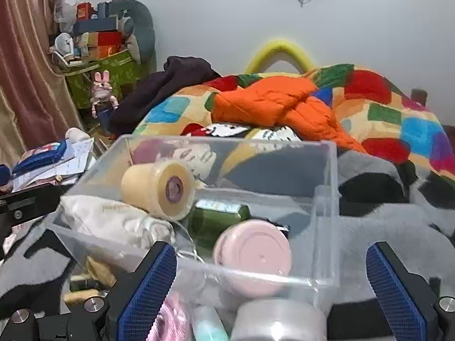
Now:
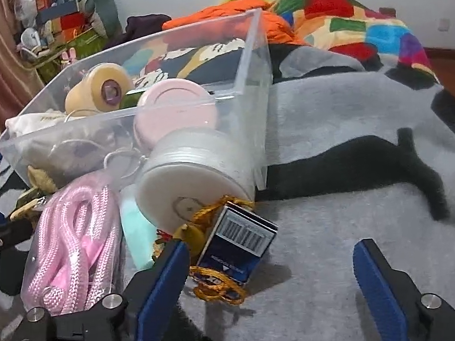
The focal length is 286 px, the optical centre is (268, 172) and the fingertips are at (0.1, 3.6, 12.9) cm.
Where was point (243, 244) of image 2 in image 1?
out of view
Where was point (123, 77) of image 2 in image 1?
[187, 175]
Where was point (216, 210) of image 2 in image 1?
out of view
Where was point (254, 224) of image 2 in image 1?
out of view
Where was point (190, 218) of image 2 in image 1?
out of view
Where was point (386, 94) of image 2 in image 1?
[427, 244]
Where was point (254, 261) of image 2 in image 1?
out of view
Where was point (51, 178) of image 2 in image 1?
[113, 275]
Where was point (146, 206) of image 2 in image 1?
out of view
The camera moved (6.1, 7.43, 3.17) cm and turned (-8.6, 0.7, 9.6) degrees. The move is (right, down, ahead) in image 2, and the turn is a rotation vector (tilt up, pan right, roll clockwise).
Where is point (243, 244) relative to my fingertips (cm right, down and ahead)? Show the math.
Same point in image 1: out of view, so can't triangulate
Depth ≈ 13.2 cm
Right of the camera = (x − centre x) × depth ÷ focal length = (243 − 268) × 13.2 ÷ 286 = -1.2 cm
Down from the camera = (y − centre y) × depth ÷ focal length = (244 − 172) × 13.2 ÷ 286 = 3.3 cm
Offset = (right, down, depth) − fingertips = (-1.2, 3.3, 13.2) − (0.1, 3.6, 12.9) = (-1.3, -0.3, 0.3) cm
Would the fingertips close on that exact spot? yes
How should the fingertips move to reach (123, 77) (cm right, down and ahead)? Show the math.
Same point in image 1: (187, 175)
Lens distortion: too large to triangulate
Depth ≈ 26.8 cm
Right of the camera ≈ -15.7 cm
Down from the camera ≈ -10.3 cm
Offset = (right, down, depth) − fingertips = (-15.7, -10.3, 26.8) − (0.1, 3.6, 12.9) = (-15.8, -13.9, 13.9) cm
Would the fingertips close on that exact spot? no
